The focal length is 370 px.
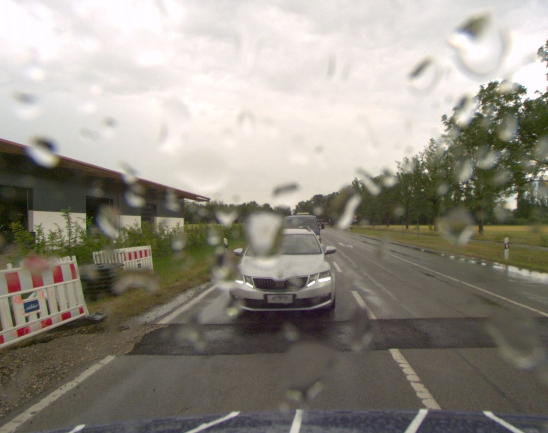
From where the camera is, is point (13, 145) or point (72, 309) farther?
point (13, 145)

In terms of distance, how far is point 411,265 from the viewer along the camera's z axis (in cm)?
1275

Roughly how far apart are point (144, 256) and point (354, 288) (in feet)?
24.5

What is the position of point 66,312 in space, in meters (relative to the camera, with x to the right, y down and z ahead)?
(-3.28, 1.55, 6.09)

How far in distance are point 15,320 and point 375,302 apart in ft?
21.1

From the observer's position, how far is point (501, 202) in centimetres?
3456

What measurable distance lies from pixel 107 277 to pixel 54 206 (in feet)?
104

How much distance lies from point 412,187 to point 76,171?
4374 centimetres

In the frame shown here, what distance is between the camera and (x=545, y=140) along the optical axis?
20298 millimetres

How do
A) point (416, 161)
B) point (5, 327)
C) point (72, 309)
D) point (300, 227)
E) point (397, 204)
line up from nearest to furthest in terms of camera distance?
point (72, 309), point (5, 327), point (300, 227), point (416, 161), point (397, 204)

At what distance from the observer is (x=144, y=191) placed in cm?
5699

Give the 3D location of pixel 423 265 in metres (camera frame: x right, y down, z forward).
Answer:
(5.53, 1.80, 12.97)

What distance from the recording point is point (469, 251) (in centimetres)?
1885

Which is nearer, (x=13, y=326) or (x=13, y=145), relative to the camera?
(x=13, y=326)

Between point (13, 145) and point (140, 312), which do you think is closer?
point (140, 312)

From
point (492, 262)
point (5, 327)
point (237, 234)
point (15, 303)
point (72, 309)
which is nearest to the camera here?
point (15, 303)

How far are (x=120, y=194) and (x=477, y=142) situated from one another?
42035 millimetres

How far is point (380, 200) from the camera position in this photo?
7488 cm

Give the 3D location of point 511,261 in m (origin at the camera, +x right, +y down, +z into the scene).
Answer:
(10.11, 1.91, 14.67)

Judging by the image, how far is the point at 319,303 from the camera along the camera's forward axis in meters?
5.78

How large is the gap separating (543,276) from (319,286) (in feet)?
30.4

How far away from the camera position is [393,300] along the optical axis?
7218mm

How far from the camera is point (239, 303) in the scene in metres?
5.57
